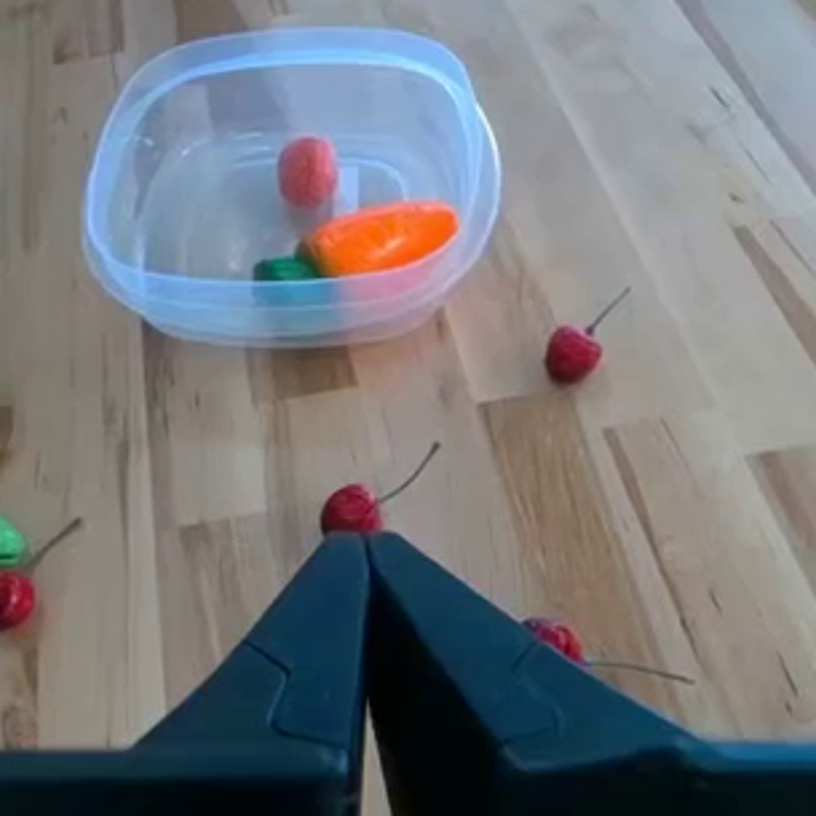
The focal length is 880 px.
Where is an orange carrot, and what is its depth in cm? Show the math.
Location: (373, 239)
Edge pixels: (312, 249), (457, 225)
Span in the image = sqrt((457 - 312)**2 + (249 - 225)**2) = 147 px
Real span ~ 6.4 cm
Distance = focal length * real span / span in the image = 880 * 6.4 / 147 = 38.3 cm
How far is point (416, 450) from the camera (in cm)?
34.5
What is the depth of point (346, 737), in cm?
6.0
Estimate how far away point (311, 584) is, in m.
0.09
